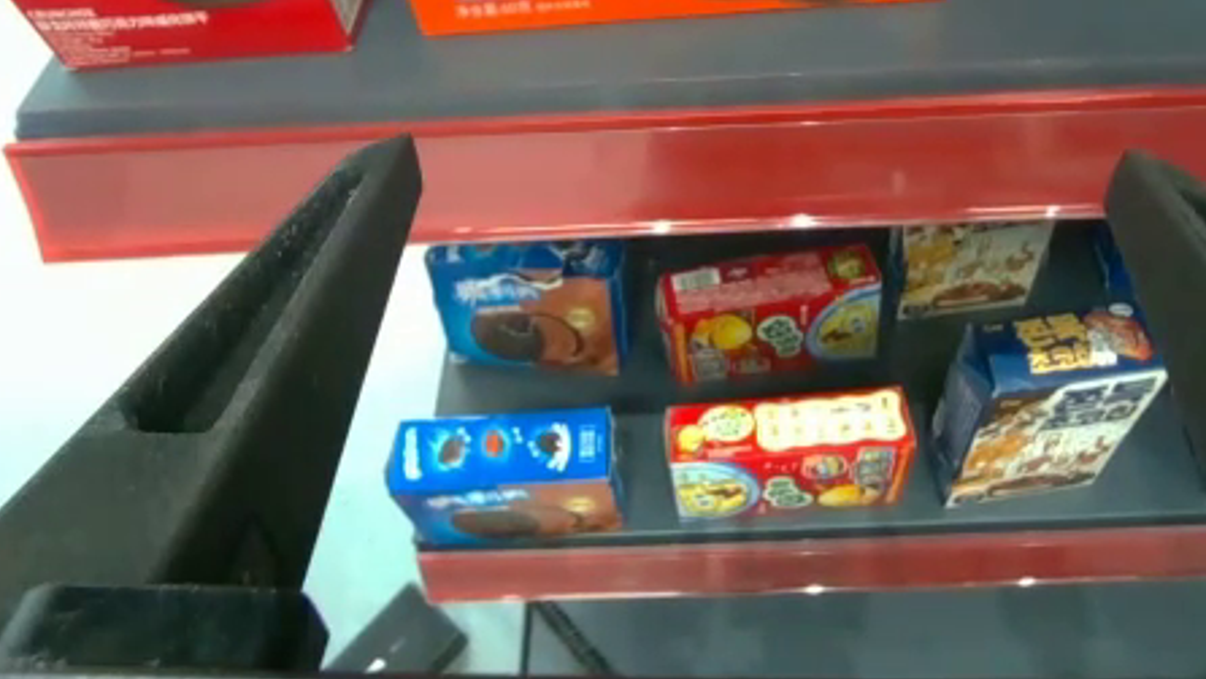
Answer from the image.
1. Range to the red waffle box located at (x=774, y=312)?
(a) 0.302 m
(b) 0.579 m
(b) 0.579 m
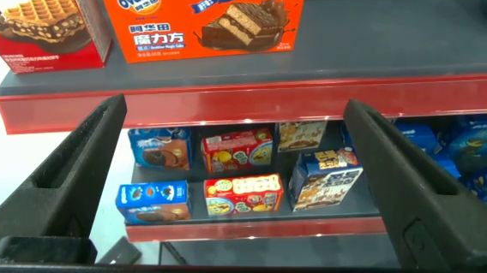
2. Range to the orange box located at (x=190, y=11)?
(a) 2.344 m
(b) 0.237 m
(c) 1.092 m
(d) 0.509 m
(b) 0.237 m
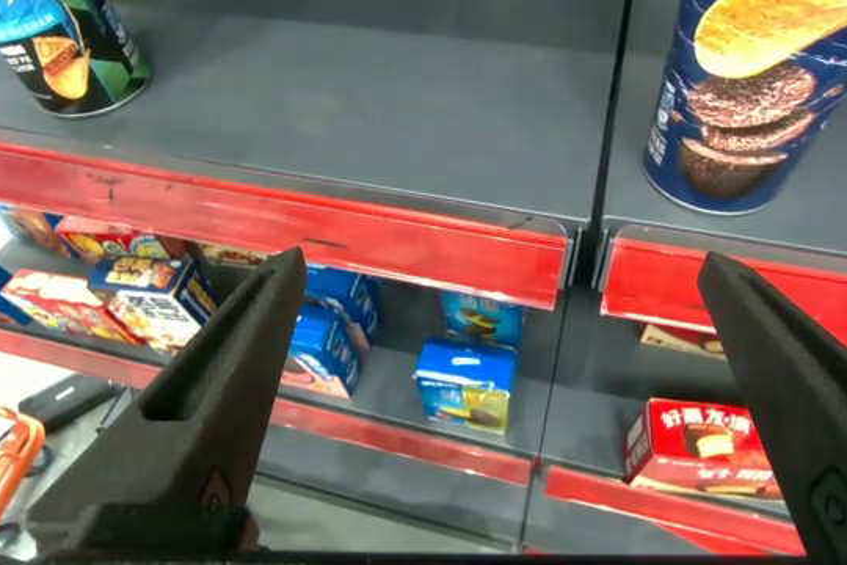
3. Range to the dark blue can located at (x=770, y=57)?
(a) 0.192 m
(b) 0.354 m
(a) 0.192 m
